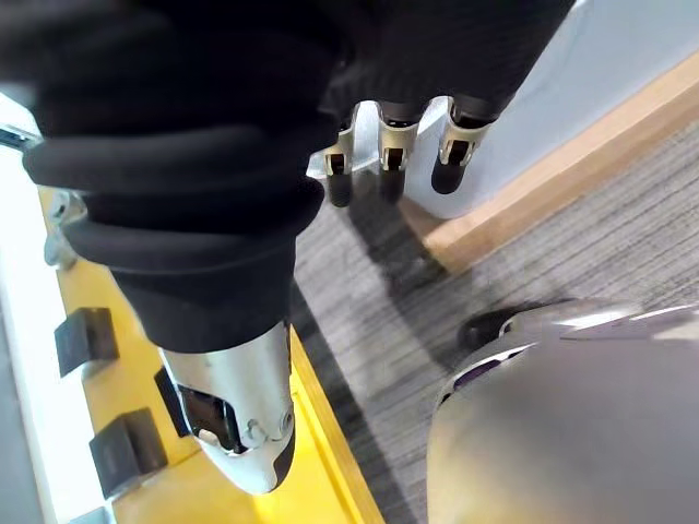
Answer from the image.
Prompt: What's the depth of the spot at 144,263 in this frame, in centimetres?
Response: 6 cm.

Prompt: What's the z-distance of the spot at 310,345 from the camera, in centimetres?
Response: 71 cm.

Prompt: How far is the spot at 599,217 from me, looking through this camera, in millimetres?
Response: 533 mm.

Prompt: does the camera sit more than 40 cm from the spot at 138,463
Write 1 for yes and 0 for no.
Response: 1

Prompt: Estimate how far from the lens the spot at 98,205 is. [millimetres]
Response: 59 mm.

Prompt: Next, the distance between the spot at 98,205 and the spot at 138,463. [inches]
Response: 25 in.

